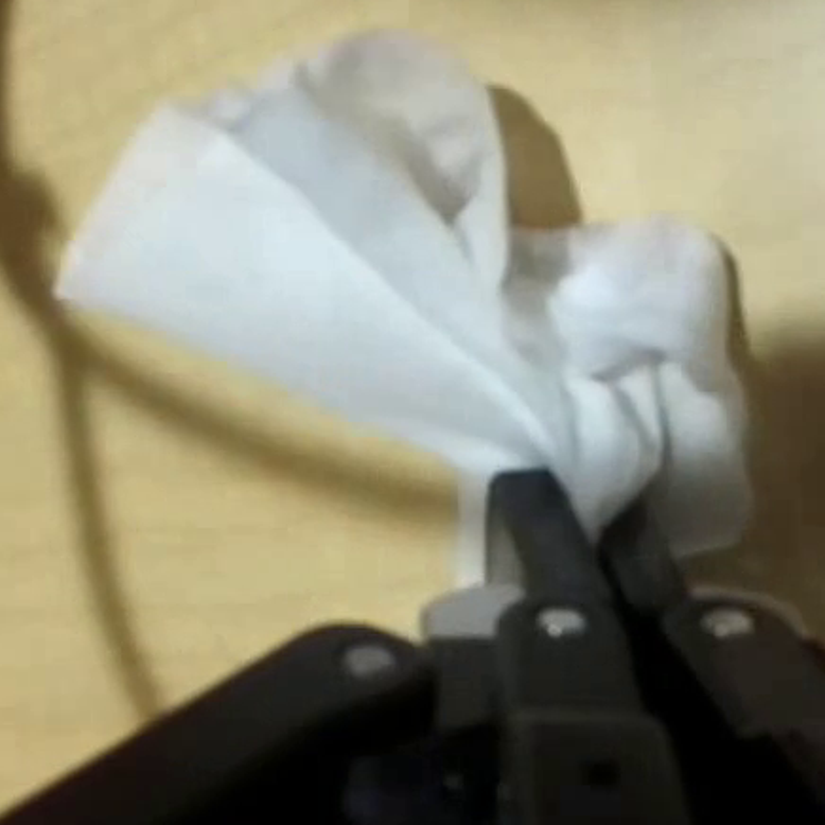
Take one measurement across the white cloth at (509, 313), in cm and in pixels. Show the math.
Actual size ≈ 8.0 cm
Edge pixels: (146, 122), (745, 438)
Apparent size = √((745 − 146)² + (438 − 122)²) = 677 px
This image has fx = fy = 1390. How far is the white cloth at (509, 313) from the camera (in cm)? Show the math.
Depth = focal length × actual size ÷ apparent size = 1390 × 8.0 ÷ 677 = 16.4 cm
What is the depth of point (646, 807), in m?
0.10
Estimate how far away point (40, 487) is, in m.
0.22
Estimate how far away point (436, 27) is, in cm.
17.1
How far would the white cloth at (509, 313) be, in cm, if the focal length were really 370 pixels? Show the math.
Depth = focal length × actual size ÷ apparent size = 370 × 8.0 ÷ 677 = 4.4 cm
